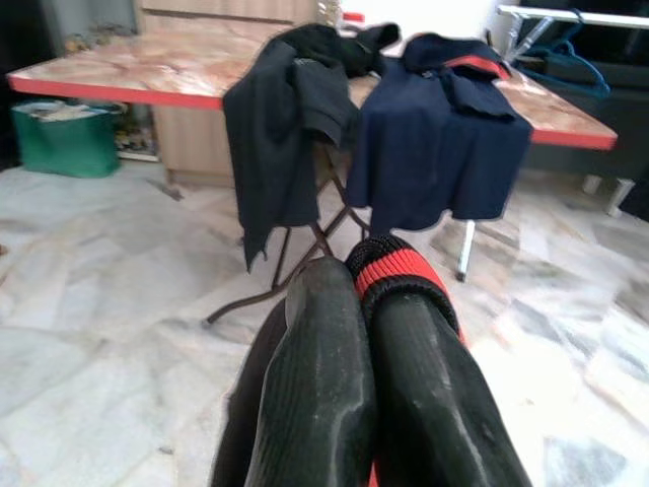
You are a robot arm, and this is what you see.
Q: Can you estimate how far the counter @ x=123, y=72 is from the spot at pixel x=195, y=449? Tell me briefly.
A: Close to 742 mm.
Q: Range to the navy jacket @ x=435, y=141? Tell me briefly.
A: The depth is 555 mm.
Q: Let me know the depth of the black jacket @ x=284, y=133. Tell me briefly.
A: Around 532 mm.
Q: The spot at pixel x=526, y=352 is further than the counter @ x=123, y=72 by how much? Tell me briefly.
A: I'd say 531 mm.
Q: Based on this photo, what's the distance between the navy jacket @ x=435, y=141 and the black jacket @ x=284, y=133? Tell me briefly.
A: It comes to 202 mm.
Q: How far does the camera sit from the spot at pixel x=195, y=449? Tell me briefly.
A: Roughly 866 mm from the viewpoint.
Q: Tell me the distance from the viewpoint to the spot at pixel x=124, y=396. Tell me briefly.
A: Roughly 953 mm.
